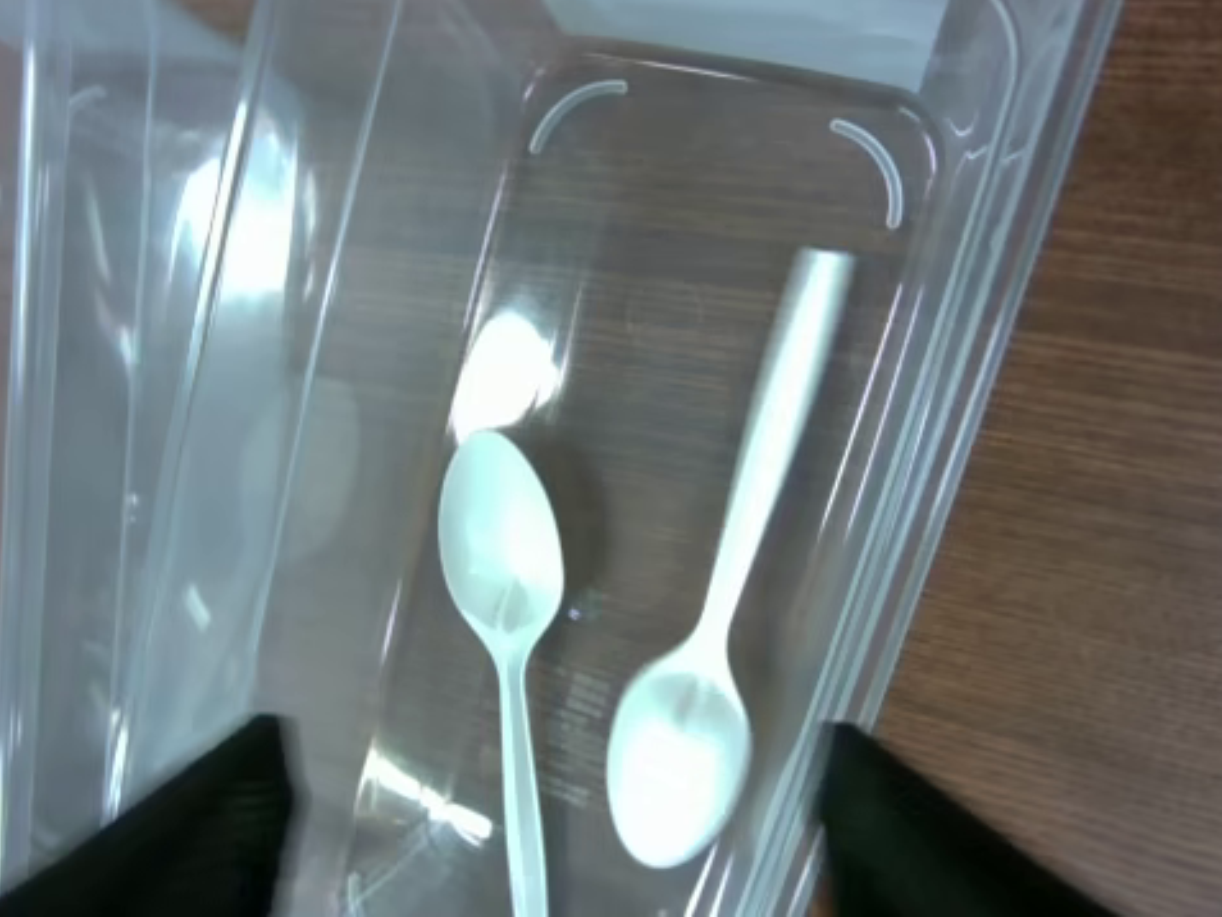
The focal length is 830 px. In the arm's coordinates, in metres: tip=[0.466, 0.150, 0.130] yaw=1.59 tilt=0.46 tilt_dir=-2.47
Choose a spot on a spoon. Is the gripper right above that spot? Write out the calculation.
Spoon: at (677, 749)
Going straight down, the gripper lands at: (703, 547)
Error right in the picture ≈ -0.005 m
Error up in the picture ≈ -0.056 m
Picture right, in the arm's axes = (cos(yaw), sin(yaw)) = (cos(1.59), sin(1.59)) = (-0.019, 1.000)
Picture up, in the arm's axes = (-sin(yaw), cos(yaw)) = (-1.000, -0.019)
Move = error right × picture right + error up × picture up = -0.005 × (-0.019, 1.000) + (-0.056) × (-1.000, -0.019) = (0.056, -0.004) m
New position = tip + move = (0.466, 0.150) + (0.056, -0.004) = (0.522, 0.146) m
Distance to move = √(0.056² + (-0.004)²) = 0.056 m
Lined up (within 0.02 m)? 0.056 ≥ 0.02, so no
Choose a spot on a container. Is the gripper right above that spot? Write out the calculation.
Container: at (359, 226)
Going straight down, the gripper lands at: (703, 547)
Error right in the picture ≈ -0.106 m
Error up in the picture ≈ 0.093 m
Picture right, in the arm's axes = (cos(yaw), sin(yaw)) = (cos(1.59), sin(1.59)) = (-0.019, 1.000)
Picture up, in the arm's axes = (-sin(yaw), cos(yaw)) = (-1.000, -0.019)
Move = error right × picture right + error up × picture up = -0.106 × (-0.019, 1.000) + 0.093 × (-1.000, -0.019) = (-0.091, -0.108) m
New position = tip + move = (0.466, 0.150) + (-0.091, -0.108) = (0.375, 0.042) m
Distance to move = √((-0.091)² + (-0.108)²) = 0.141 m
Lined up (within 0.02 m)? 0.141 ≥ 0.02, so no
